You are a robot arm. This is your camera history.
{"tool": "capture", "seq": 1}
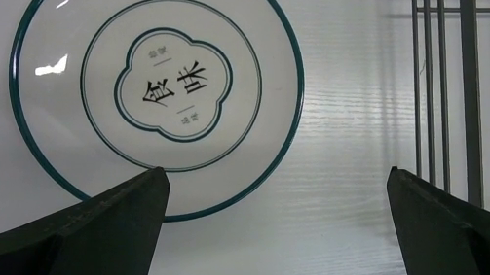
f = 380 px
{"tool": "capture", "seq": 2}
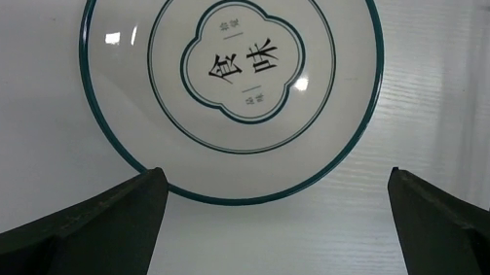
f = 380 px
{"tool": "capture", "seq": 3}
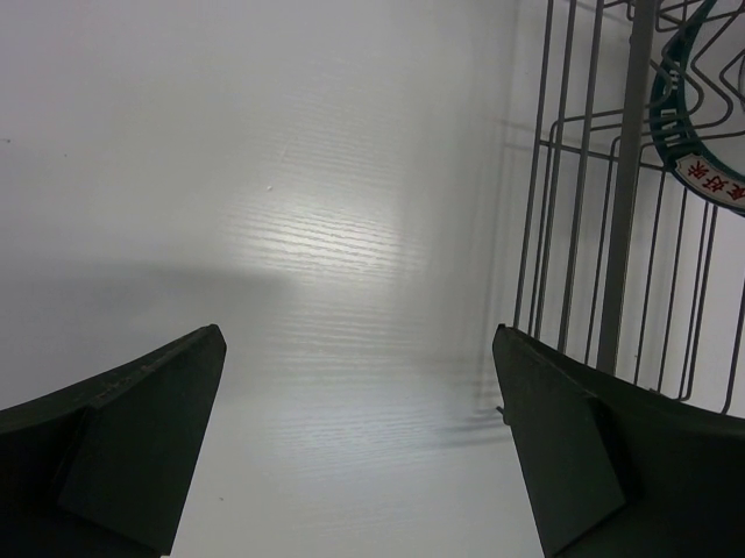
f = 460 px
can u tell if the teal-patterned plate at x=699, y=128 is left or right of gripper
right

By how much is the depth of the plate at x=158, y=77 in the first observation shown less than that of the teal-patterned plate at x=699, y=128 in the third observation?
85 mm

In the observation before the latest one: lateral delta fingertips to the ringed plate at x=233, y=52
left 29 mm

